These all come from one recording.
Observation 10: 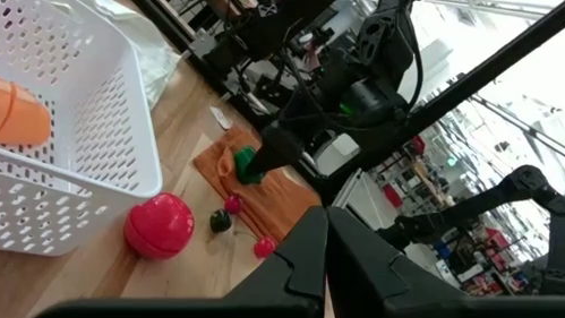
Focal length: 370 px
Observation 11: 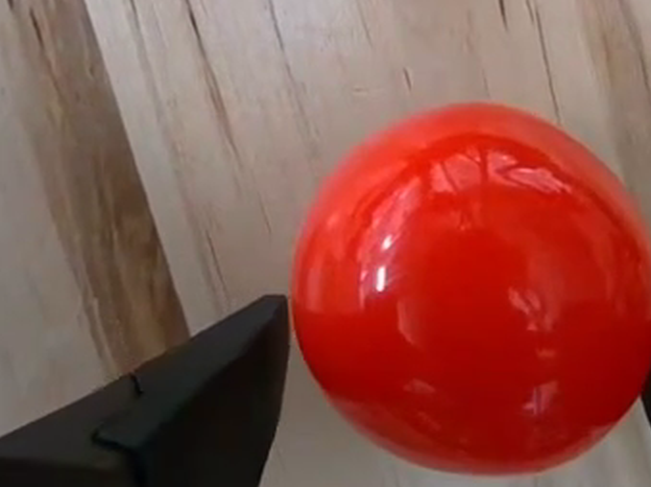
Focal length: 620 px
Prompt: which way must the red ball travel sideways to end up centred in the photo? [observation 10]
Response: Right

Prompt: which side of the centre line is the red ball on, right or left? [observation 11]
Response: Right

